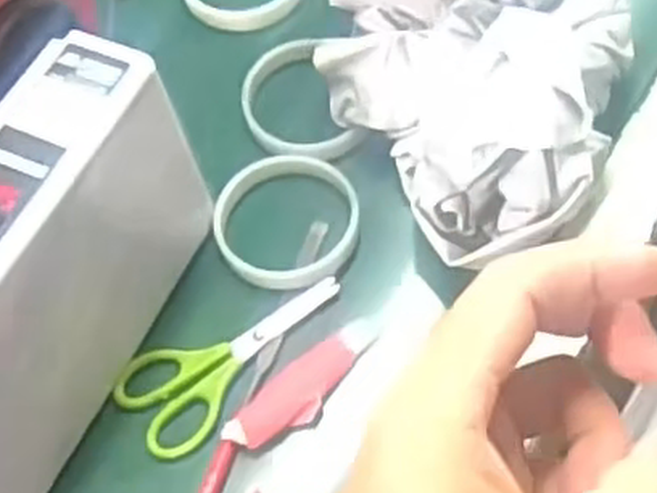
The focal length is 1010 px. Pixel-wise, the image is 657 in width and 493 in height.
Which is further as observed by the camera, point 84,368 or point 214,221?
point 214,221

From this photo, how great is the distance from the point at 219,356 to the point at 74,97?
0.164 meters

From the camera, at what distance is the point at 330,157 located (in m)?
0.622

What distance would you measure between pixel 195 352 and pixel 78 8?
196 mm

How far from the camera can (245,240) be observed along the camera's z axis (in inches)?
23.72

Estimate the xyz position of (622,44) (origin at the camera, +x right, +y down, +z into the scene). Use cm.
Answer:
(17.8, -12.3, 59.0)

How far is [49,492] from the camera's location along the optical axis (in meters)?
0.542

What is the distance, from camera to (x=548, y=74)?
0.526 meters

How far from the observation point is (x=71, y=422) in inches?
21.31

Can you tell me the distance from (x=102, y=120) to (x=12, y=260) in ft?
0.250

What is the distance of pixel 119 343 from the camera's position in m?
0.561

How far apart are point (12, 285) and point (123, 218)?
3.16 inches

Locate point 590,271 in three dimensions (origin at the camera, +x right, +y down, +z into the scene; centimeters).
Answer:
(5.7, 0.5, 21.4)

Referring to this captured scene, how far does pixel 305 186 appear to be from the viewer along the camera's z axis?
0.610 meters

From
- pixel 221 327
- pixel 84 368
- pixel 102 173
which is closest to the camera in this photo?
pixel 102 173

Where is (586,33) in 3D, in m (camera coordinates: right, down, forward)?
(0.149, -0.123, 0.562)

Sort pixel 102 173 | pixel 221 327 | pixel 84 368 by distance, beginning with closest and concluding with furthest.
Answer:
pixel 102 173 → pixel 84 368 → pixel 221 327

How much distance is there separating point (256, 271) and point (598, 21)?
249mm

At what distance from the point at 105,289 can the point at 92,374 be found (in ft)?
0.160

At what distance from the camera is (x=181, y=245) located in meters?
0.586

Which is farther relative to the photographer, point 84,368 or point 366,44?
point 366,44

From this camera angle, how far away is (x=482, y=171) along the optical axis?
1.712 feet
